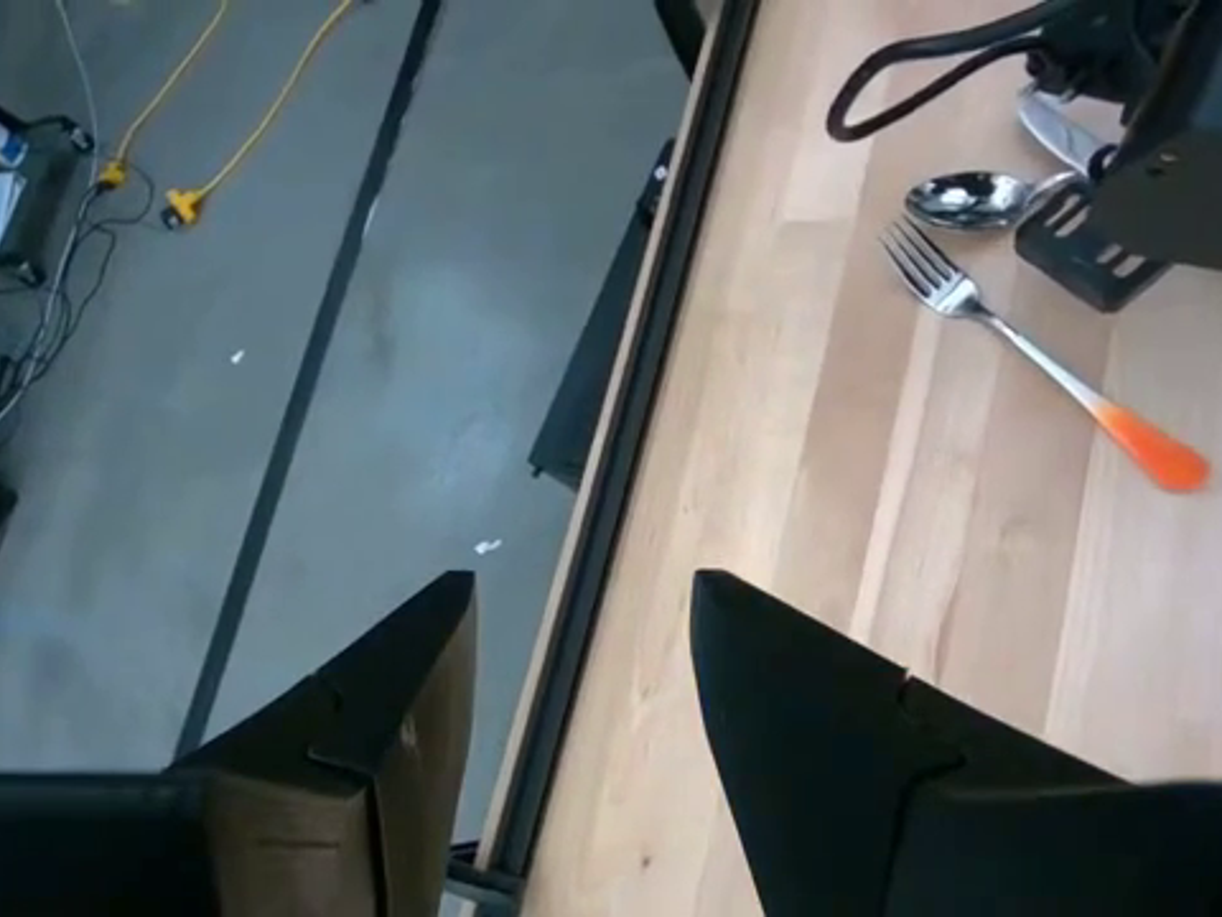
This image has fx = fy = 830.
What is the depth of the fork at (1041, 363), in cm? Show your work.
Actual size ≈ 21.4 cm
Endpoints: (882, 235), (1195, 487)
Size in the image = √((1195 − 882)² + (487 − 235)²) = 402 px
Distance = focal length × actual size / size in the image = 830 × 21.4 / 402 = 44.2 cm
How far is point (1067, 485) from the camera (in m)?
0.417
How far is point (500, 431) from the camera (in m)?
1.643
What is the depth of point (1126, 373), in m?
0.420
